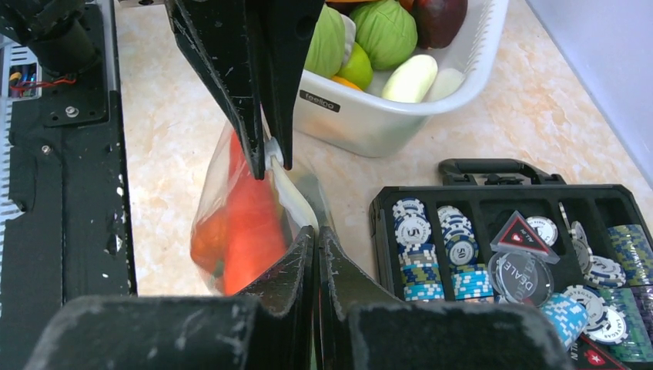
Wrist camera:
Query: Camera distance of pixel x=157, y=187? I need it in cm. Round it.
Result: approximately 39 cm
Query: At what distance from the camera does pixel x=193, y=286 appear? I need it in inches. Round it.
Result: approximately 14 in
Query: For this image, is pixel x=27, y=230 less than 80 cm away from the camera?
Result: yep
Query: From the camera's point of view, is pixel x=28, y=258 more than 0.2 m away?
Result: yep
